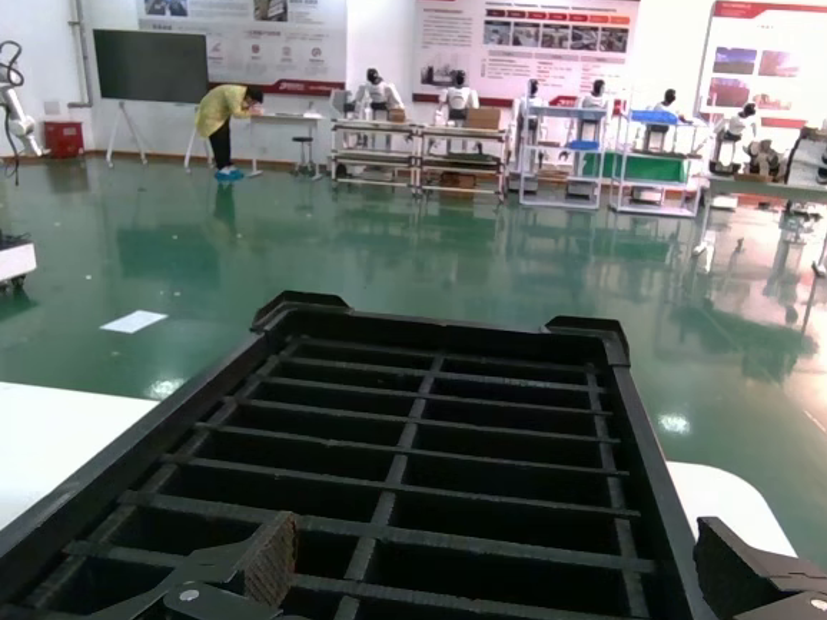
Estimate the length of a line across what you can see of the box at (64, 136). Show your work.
True size ≈ 39.4 cm
Endpoints: (64, 122), (64, 158)
Apparent size = 158 - 122 = 36 px
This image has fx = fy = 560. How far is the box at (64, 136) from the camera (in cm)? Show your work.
Distance from the camera = focal length × true size / apparent size = 560 × 39.4 / 36 = 612.9 cm
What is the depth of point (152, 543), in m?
0.318
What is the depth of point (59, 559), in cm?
28.1
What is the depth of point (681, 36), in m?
5.712
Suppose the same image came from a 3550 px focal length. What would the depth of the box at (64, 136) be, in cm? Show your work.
Distance from the camera = focal length × true size / apparent size = 3550 × 39.4 / 36 = 3885.3 cm
